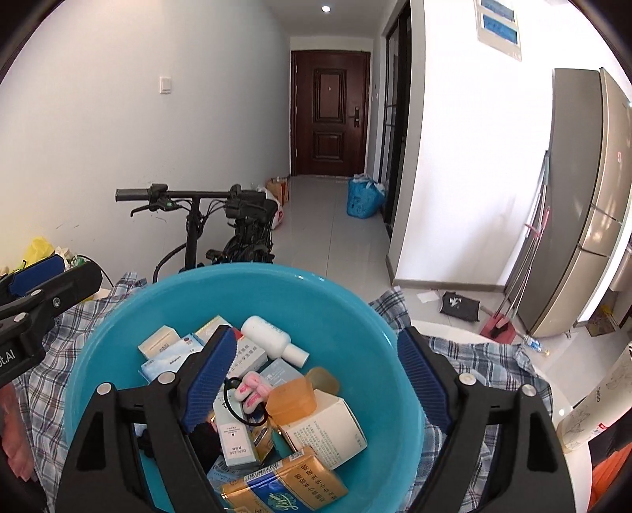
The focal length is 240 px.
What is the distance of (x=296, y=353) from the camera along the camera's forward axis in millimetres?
286

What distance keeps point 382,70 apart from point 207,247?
9.091ft

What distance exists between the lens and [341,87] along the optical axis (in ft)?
9.886

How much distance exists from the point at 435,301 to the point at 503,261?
0.639 m

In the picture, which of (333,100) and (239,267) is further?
(333,100)

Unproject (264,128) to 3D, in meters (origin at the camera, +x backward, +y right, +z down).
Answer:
(-2.361, -0.554, -1.508)

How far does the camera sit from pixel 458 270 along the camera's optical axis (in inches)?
58.43

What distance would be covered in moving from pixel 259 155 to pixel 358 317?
8.261ft

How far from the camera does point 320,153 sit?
3694mm

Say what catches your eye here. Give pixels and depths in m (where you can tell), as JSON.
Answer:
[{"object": "orange soap case", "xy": [294, 401], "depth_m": 0.173}, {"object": "gold pack", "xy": [284, 487]}, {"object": "blue plastic basin", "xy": [316, 300], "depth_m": 0.284}, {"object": "white bottle", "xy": [268, 334], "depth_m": 0.289}, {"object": "paper cup", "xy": [597, 410]}, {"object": "pink hair tie", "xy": [252, 391]}]

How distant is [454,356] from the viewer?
29.6 cm

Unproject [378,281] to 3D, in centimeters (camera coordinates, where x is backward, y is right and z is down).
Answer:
(-165.4, 44.2, 12.4)

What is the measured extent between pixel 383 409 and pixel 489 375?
20.2 cm

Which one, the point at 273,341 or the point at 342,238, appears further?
the point at 342,238

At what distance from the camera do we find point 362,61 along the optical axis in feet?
8.888

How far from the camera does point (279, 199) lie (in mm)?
2672

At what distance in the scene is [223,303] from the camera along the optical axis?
1.003ft

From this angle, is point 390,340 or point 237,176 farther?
point 237,176
